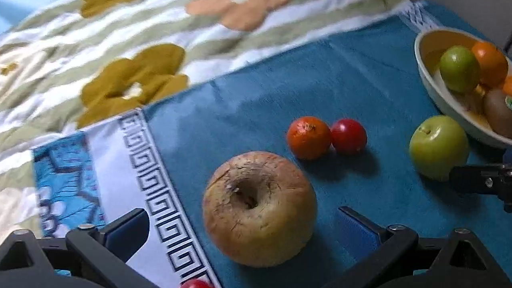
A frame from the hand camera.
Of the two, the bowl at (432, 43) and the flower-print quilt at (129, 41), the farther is the flower-print quilt.
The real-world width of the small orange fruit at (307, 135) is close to 3.6 cm.
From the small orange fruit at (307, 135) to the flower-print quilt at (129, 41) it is 61.4 cm.
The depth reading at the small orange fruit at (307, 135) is 22.9 cm.
